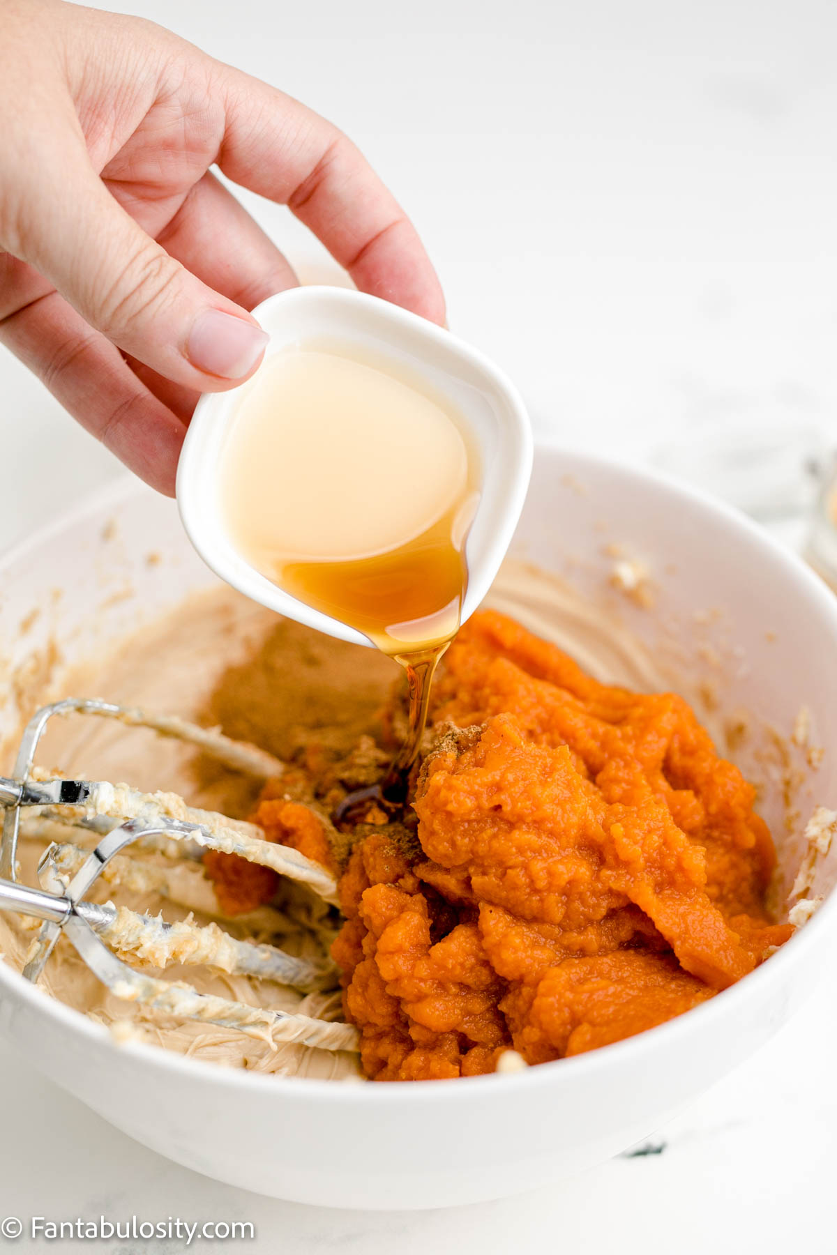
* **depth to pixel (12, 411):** 0.434 m
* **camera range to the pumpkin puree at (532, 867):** 0.283 m
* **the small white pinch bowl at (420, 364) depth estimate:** 0.298 m
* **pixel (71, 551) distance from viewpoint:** 0.348 m
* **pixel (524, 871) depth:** 0.284 m
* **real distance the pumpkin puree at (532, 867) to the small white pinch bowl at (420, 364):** 0.105 m
